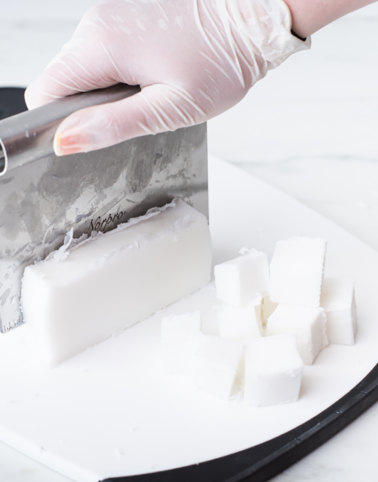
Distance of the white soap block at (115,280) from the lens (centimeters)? about 48.8 centimeters
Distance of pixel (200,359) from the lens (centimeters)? about 44.8 centimeters
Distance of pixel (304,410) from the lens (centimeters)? about 44.8 centimeters
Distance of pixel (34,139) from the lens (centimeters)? about 44.1 centimeters
